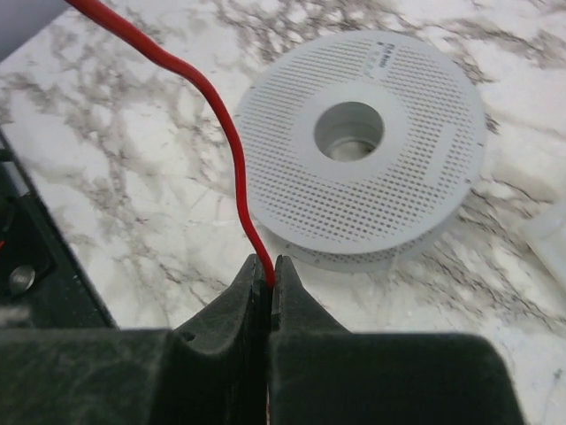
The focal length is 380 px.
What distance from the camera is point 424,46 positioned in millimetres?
311

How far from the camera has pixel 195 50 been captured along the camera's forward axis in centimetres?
46.2

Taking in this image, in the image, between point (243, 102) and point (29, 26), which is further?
point (29, 26)

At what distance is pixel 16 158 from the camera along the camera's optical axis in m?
0.47

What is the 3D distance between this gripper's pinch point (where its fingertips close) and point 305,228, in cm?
13.2

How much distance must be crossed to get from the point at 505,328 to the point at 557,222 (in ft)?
0.28

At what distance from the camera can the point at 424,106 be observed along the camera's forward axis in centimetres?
29.2

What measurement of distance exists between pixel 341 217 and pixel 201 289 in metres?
0.15

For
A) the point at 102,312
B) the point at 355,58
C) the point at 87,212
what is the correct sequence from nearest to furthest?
the point at 355,58 → the point at 102,312 → the point at 87,212

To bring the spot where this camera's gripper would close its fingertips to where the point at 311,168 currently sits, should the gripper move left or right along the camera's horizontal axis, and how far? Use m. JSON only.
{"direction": "right", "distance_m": 0.026}

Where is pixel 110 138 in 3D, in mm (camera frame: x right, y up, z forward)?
(-200, 85, 444)

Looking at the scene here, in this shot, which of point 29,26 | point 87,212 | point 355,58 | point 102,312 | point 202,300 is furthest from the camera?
point 29,26

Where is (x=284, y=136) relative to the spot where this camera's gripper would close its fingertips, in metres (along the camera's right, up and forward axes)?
(0.005, 0.081, 0.162)

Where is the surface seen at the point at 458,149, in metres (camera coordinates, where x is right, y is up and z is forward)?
(0.126, 0.046, 0.274)

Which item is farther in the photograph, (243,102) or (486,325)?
(243,102)

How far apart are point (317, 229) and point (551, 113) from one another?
0.797ft

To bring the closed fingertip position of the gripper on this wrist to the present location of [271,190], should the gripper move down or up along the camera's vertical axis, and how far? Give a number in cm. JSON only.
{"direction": "up", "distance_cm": 3.6}

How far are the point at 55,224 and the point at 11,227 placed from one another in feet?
0.15

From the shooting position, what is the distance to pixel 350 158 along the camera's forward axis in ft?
1.19

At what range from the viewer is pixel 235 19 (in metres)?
0.47

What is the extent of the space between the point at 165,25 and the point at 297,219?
357 millimetres

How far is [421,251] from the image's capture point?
32.0cm

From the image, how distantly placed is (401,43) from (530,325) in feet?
0.80

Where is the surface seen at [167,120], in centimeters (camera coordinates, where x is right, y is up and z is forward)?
(-13.0, 10.3, 43.3)

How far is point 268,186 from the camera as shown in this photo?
0.979 feet

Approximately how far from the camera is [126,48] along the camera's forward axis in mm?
492

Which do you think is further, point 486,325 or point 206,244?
point 206,244
